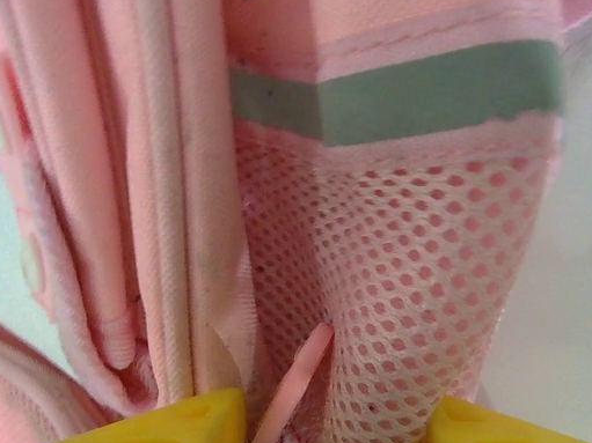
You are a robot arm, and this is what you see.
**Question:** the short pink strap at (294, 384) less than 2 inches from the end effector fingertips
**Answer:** yes

